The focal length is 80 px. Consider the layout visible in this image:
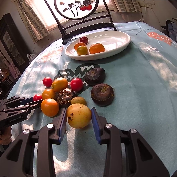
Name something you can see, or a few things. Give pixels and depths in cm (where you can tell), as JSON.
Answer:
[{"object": "speckled yellow fruit", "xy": [79, 115], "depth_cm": 10.4}, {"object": "black-framed round screen", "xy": [76, 8]}]

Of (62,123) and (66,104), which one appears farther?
(66,104)

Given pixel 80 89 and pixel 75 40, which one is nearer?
pixel 80 89

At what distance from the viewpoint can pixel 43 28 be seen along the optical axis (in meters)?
0.872

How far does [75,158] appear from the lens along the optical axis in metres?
0.094

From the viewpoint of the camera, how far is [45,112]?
145 millimetres

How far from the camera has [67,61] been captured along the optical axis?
0.292 meters

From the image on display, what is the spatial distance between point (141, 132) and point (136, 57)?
191mm

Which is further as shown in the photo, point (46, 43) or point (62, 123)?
point (46, 43)

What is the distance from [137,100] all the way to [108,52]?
0.133 m

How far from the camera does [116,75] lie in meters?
0.177

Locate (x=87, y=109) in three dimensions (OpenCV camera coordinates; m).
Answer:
(-0.001, 0.029, 0.112)

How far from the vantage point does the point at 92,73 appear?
0.593 ft

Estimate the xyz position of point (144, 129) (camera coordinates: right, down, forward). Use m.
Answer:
(0.085, 0.058, 0.092)

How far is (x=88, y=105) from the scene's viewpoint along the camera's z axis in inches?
6.13

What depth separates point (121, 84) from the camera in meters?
0.158

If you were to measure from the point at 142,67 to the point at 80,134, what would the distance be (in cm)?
19.5

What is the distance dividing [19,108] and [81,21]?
0.564m
